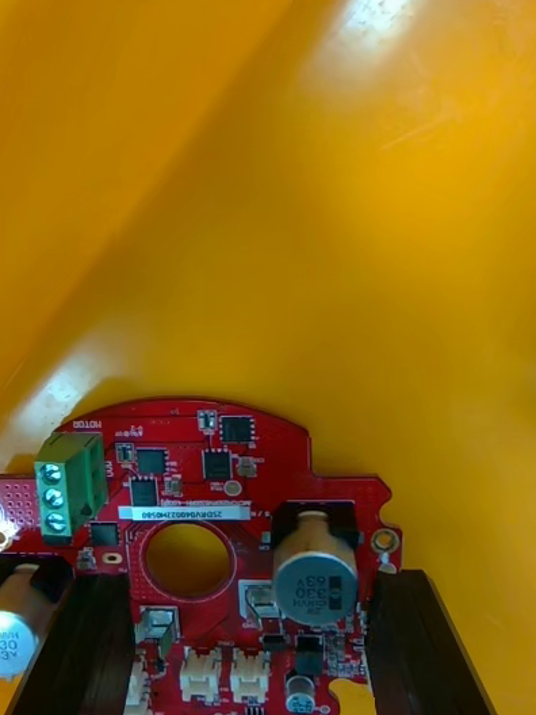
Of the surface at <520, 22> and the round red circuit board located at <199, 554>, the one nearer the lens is the surface at <520, 22>.
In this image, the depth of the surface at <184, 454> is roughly 0.110 meters.
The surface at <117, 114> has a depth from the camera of 0.087 meters.
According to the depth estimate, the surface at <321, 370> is 0.106 meters from the camera.
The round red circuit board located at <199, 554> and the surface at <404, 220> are 0.084 meters apart.
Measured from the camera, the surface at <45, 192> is 0.093 meters away.
